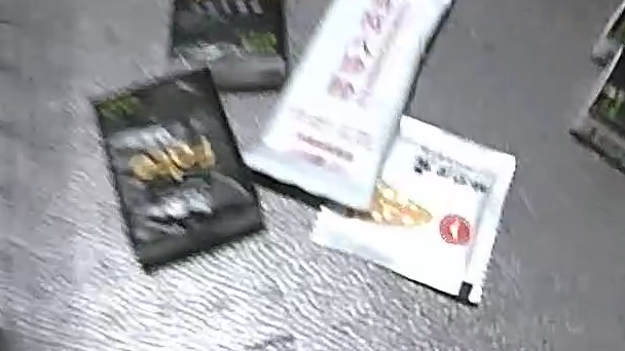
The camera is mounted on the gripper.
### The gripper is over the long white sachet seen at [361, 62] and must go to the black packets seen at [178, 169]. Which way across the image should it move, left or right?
left

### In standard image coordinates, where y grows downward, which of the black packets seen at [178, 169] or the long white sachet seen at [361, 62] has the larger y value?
the black packets

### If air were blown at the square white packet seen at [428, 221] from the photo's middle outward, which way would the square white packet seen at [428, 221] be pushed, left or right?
right

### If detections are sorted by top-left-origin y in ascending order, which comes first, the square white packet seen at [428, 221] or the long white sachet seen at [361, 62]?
the long white sachet

